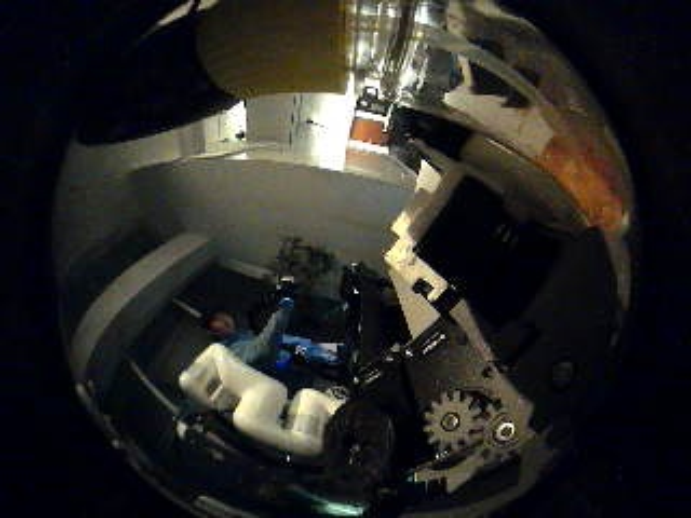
Input: What's the 3D distance point column 225, row 324 to point column 299, row 143? Use a full sentence.
Output: The actual distance between point column 225, row 324 and point column 299, row 143 is close to 365.8 centimetres.
Input: Between point column 273, row 346 and point column 372, row 357, which is at greater depth? Use a full sentence.
Output: Out of point column 273, row 346 and point column 372, row 357, the one further from the camera is point column 273, row 346.
Input: Which has the lower depth value, point column 260, row 355 or point column 225, row 324? Use a full sentence.
Output: Between point column 260, row 355 and point column 225, row 324, the one closer to the camera is point column 260, row 355.
Input: Tell me the distance from the viewpoint to point column 299, row 143. Use a full sentence.
Output: In camera coordinates, point column 299, row 143 has a depth of 306.1 centimetres.
